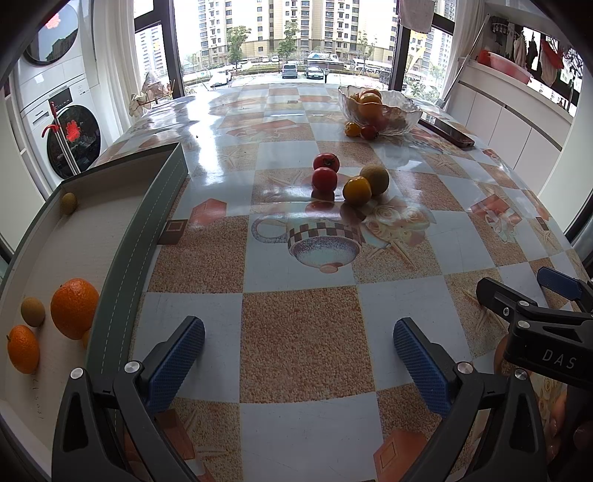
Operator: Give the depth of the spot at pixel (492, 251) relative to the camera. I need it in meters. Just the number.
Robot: 0.150
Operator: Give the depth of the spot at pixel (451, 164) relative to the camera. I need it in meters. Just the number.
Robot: 0.238
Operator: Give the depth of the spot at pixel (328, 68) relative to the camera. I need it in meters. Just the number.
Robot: 2.167
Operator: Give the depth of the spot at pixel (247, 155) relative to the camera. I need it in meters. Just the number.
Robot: 0.224
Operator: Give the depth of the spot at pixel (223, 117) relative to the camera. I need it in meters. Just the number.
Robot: 0.313
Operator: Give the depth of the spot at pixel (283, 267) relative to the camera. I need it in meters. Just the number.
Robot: 0.139
